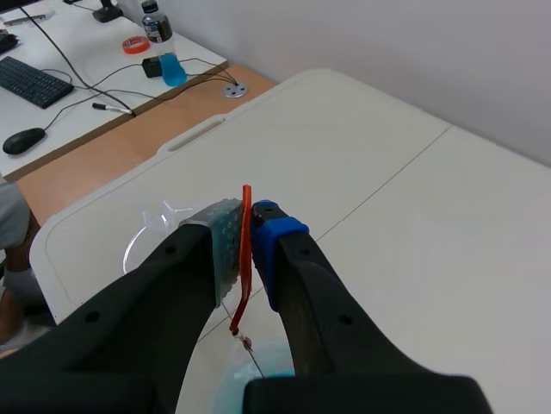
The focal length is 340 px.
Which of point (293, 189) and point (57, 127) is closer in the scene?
point (293, 189)

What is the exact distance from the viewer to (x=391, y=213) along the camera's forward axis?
40.4 cm

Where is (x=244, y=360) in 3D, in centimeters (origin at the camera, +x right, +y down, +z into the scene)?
(-3.3, 14.5, 31.4)

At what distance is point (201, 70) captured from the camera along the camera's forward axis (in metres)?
1.045

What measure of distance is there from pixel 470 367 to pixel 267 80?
0.888m

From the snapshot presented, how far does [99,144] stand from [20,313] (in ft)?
1.902

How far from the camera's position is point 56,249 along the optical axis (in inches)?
15.98

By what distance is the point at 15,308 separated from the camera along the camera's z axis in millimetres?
970

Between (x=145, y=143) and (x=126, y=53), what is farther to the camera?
(x=126, y=53)

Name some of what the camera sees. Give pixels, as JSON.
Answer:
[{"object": "thin orange handle", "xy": [244, 259]}]

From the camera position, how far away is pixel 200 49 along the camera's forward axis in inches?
44.29

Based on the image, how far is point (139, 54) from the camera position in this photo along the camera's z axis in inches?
45.15

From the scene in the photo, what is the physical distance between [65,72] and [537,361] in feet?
4.540

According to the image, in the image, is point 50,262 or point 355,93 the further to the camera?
point 355,93

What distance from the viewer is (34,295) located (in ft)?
3.967

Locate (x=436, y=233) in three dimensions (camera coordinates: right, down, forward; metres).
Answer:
(0.179, 0.032, 0.383)

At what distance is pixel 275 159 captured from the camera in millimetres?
477

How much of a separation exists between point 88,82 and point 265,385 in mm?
1260
